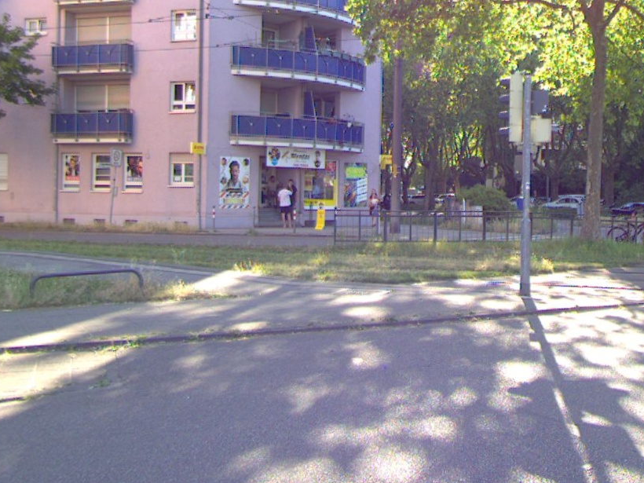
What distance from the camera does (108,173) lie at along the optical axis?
108ft

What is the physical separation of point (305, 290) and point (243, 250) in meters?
6.75

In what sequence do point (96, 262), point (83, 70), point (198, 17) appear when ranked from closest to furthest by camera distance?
point (96, 262) < point (198, 17) < point (83, 70)

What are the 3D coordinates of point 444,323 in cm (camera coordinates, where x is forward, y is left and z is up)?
(942, -151, -96)

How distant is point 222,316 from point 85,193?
25281 mm

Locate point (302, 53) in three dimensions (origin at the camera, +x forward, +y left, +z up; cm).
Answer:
(3244, 78, 760)

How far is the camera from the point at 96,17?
3347 centimetres

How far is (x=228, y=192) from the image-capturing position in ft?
105

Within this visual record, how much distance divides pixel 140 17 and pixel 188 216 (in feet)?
26.3

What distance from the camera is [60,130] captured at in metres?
32.9

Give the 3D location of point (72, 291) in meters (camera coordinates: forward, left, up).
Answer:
(11.82, 3.60, -0.69)

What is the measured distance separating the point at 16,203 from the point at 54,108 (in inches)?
178

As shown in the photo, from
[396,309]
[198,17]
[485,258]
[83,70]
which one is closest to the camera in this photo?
[396,309]

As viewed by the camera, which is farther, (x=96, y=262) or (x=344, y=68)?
(x=344, y=68)

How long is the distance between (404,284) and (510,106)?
3360 mm

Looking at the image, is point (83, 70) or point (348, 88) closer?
point (83, 70)

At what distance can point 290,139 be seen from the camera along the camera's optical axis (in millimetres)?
32566

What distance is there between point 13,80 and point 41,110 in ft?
7.25

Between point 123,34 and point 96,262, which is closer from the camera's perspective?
point 96,262

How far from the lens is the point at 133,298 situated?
38.2 ft

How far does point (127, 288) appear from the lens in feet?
39.6

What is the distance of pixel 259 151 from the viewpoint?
3597cm

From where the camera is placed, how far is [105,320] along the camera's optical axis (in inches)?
371
